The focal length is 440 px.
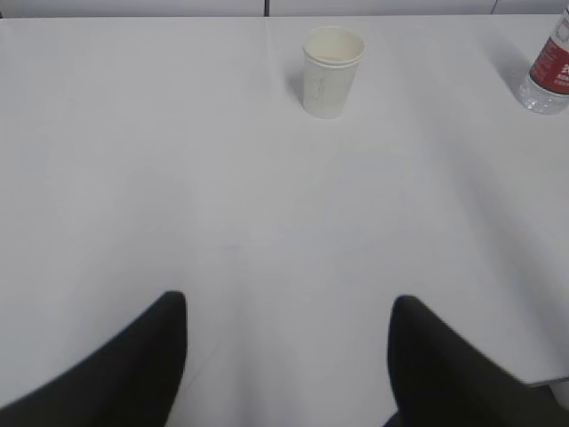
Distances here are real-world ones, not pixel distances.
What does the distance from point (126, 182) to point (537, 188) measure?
0.431 metres

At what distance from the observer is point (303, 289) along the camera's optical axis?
37.5cm

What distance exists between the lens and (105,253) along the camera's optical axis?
385mm

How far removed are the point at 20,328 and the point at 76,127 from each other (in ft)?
0.763

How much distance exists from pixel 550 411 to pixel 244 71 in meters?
0.556

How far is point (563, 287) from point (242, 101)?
38.7 cm

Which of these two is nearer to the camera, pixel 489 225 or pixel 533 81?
pixel 489 225

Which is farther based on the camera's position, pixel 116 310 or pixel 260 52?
pixel 260 52

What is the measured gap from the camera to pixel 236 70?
0.578 metres

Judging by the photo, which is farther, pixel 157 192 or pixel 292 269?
pixel 157 192

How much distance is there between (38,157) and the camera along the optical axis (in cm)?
45.3

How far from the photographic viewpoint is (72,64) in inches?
22.02

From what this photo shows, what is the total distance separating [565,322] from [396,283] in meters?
0.143

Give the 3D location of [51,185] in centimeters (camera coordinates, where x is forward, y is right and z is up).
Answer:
(43.0, -22.8, 1.3)

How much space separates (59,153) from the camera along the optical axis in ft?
1.502

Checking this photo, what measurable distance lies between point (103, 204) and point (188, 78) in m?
0.217

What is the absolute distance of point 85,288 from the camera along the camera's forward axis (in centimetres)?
36.2

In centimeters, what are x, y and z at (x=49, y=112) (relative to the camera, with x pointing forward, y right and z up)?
(49.8, -26.6, 9.8)

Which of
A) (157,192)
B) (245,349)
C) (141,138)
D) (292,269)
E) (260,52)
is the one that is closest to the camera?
(245,349)

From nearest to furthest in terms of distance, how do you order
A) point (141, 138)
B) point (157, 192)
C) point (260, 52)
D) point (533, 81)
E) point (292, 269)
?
point (292, 269) < point (157, 192) < point (141, 138) < point (533, 81) < point (260, 52)

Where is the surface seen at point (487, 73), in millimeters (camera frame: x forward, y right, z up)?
(613, 282, 175)

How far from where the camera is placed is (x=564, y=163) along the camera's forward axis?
50.3 cm

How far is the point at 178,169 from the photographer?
1.496 ft
